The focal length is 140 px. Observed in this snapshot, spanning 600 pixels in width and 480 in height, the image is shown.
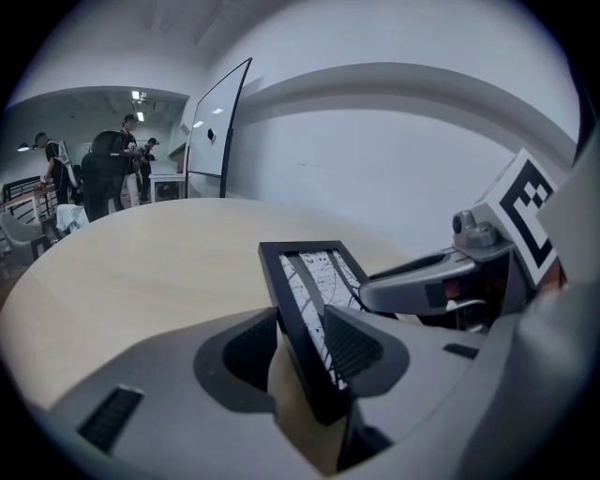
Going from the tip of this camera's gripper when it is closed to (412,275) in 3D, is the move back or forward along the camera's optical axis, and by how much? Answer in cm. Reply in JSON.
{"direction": "back", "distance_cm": 2.2}

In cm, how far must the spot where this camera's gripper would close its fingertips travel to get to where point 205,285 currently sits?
13.5

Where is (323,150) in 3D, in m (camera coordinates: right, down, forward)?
(0.135, -0.499, 0.709)

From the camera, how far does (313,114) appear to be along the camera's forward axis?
68.9cm

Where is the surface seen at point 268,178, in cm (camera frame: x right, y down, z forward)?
(-23.7, -46.3, 101.1)

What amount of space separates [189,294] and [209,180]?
6.938 feet

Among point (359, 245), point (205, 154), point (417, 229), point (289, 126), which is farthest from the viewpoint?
point (205, 154)

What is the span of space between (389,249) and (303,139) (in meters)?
0.792

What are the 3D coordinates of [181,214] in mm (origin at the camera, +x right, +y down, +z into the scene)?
(-351, -75, 344)

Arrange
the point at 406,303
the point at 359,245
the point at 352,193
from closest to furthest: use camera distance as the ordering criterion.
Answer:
1. the point at 406,303
2. the point at 359,245
3. the point at 352,193

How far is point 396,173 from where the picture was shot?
1.717 feet

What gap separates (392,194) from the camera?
553 millimetres

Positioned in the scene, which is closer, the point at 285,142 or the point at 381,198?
the point at 381,198

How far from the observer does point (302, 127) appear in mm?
753

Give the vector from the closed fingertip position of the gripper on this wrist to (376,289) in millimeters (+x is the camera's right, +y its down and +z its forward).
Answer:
(56, -12, -4)

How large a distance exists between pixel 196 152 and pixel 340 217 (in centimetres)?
165.1

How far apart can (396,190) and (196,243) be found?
0.730 meters

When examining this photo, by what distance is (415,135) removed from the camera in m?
0.424

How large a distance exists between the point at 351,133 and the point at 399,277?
780 mm

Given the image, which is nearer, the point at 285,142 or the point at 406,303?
the point at 406,303

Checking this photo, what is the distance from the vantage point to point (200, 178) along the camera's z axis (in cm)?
192.0

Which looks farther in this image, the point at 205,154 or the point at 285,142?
the point at 205,154

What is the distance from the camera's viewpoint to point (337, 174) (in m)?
0.695

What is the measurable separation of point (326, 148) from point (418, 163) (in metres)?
0.468

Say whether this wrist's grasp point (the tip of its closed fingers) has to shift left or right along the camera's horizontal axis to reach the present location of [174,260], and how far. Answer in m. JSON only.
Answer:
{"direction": "left", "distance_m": 0.199}

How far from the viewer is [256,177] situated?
1.101m

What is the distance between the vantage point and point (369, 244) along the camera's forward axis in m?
0.443
